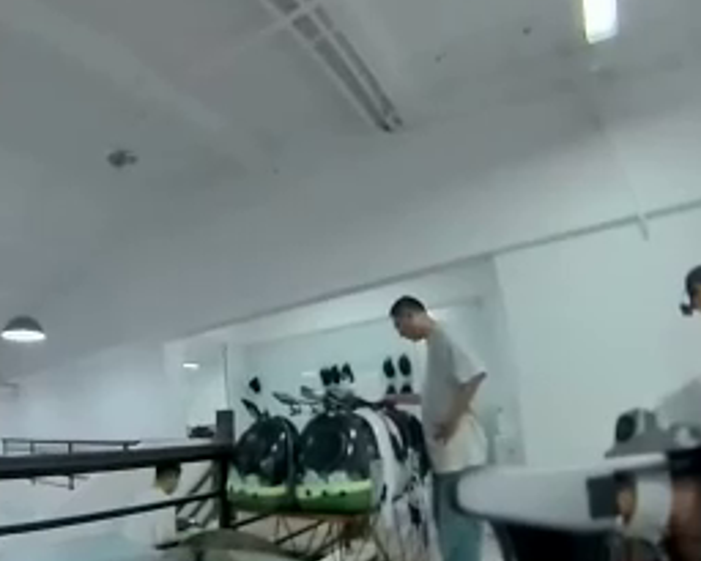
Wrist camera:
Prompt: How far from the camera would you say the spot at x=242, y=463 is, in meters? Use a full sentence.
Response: The depth of the spot at x=242, y=463 is 1.68 m.

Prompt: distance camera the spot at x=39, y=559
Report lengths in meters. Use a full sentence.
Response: Relative to the camera, the spot at x=39, y=559 sits at a depth of 0.69 m.

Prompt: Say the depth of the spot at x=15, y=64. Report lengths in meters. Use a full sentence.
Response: From the viewpoint of this photo, the spot at x=15, y=64 is 2.20 m away.

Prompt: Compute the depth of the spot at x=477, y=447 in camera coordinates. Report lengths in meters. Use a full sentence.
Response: The camera sees the spot at x=477, y=447 at a depth of 2.20 m.

